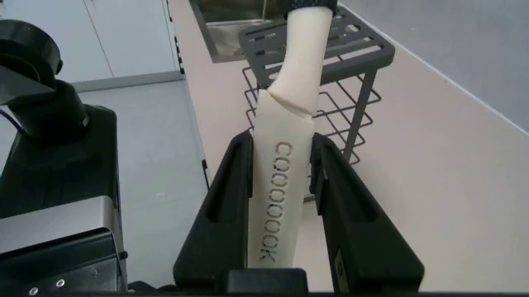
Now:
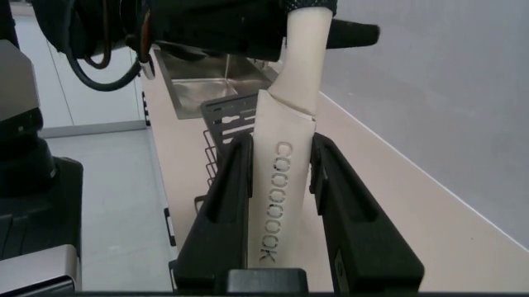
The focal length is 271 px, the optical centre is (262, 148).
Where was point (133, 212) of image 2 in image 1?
[174, 162]
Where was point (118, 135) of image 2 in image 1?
[156, 87]
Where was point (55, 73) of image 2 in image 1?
[91, 23]
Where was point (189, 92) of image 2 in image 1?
[225, 37]
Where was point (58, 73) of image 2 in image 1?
[93, 22]
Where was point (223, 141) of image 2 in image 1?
[269, 76]
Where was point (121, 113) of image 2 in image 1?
[157, 63]
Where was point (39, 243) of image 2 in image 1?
[77, 193]
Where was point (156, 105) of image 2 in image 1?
[189, 48]
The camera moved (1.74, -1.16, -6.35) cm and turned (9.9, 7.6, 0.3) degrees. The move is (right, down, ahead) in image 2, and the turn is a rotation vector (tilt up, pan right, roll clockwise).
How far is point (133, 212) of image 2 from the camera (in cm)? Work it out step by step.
Match in image 1: (174, 162)
Lens distortion: small
With the camera's turn undone = (174, 162) rotated by (-9.9, -7.6, -0.3) degrees = (129, 213)
Parallax in x = 129 - 133 = -4 px, too small to triangulate
Depth by eye ≈ 130.6 cm
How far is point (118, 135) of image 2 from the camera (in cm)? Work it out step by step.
Match in image 1: (156, 87)
Lens distortion: small
With the camera's turn undone = (156, 87) rotated by (-9.9, -7.6, -0.3) degrees = (115, 133)
Parallax in x = 115 - 118 = -3 px, too small to triangulate
Depth by eye ≈ 170.8 cm
